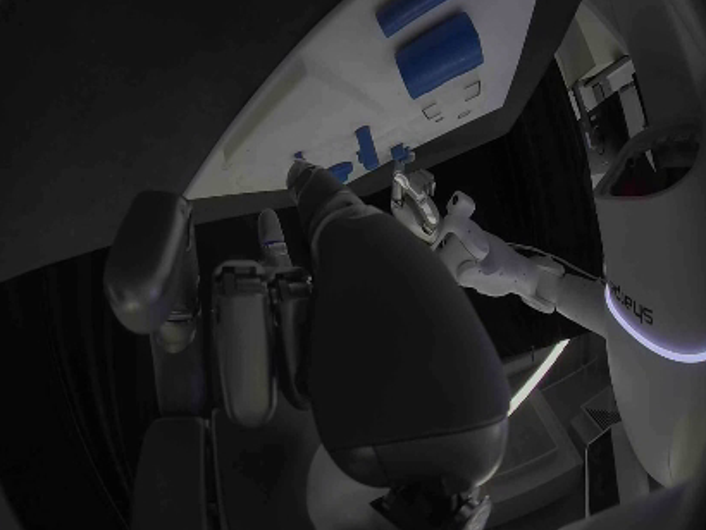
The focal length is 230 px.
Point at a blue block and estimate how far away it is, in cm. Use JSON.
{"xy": [448, 49], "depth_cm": 12.6}
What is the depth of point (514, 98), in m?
0.311
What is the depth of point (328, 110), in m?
0.186
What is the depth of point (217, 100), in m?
0.150
